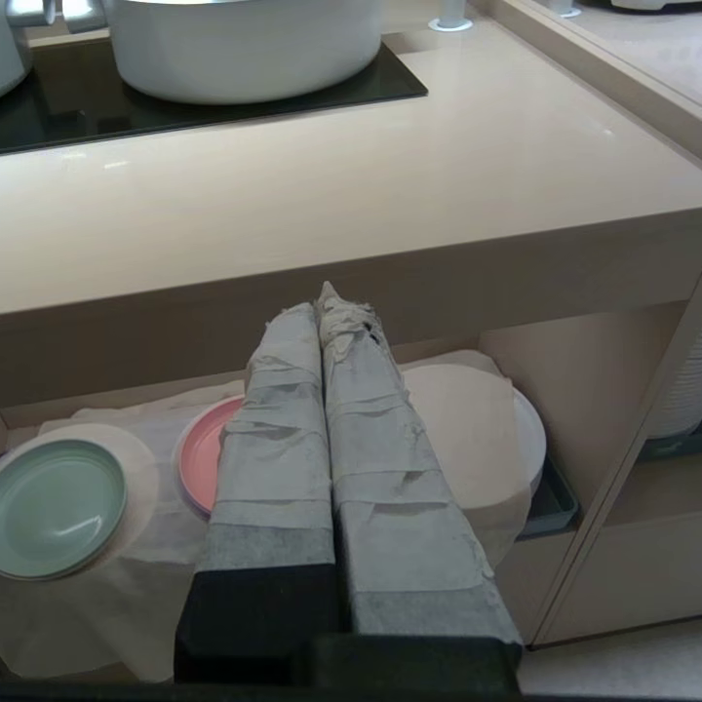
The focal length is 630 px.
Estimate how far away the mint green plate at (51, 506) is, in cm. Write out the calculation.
True span ≈ 18.8 cm
Endpoints: (6, 575), (93, 444)
Apparent span = √((93 - 6)² + (575 - 444)²) = 157 px
Distance = focal length · true span / apparent span = 630 · 18.8 / 157 = 75.4 cm
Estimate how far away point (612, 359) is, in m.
0.662
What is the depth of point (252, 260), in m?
0.450
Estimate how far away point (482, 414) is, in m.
0.846
